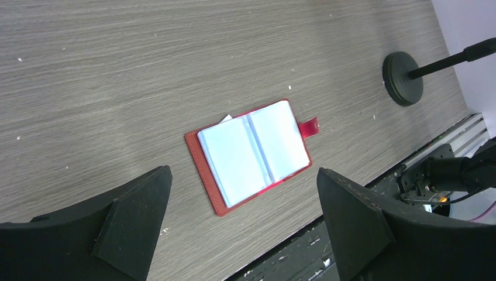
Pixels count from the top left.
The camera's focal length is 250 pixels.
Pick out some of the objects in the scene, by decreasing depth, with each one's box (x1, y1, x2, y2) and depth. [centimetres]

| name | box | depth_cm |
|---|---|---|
| black round-base stand | [383, 52, 423, 107] | 47.8 |
| open red notebook | [185, 100, 319, 216] | 30.9 |

